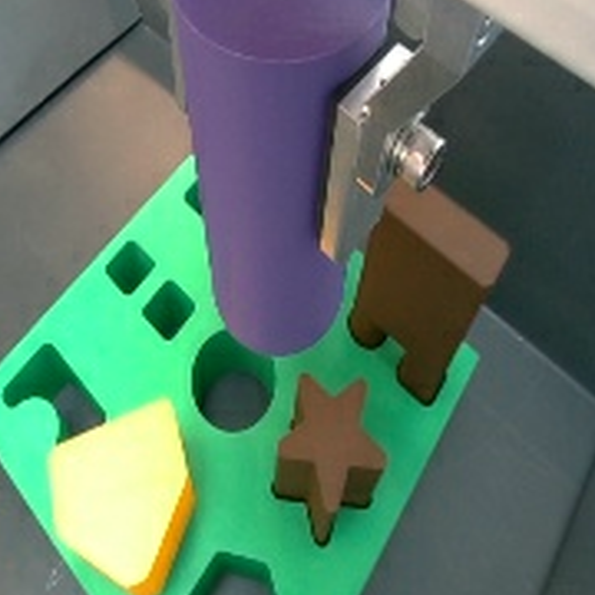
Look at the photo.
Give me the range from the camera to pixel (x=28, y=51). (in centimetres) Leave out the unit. 45.2
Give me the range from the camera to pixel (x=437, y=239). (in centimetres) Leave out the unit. 24.7
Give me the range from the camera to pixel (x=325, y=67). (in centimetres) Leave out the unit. 11.0
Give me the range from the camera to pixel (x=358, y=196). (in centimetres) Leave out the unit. 12.9
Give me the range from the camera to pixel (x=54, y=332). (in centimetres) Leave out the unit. 32.3
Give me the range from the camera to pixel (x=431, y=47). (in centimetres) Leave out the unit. 10.0
